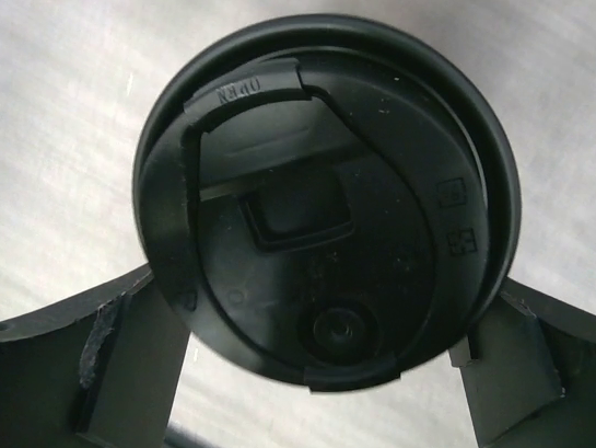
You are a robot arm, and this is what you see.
object width the black lid (centimeters) ... 8.0
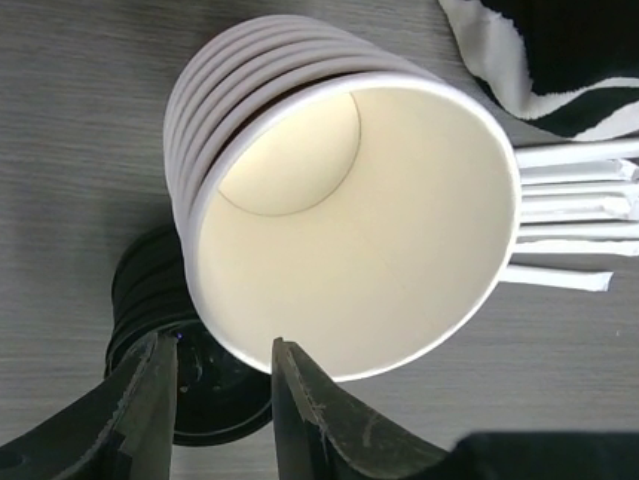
object width the kraft paper cup at (346,204) (centimeters) ... 9.8
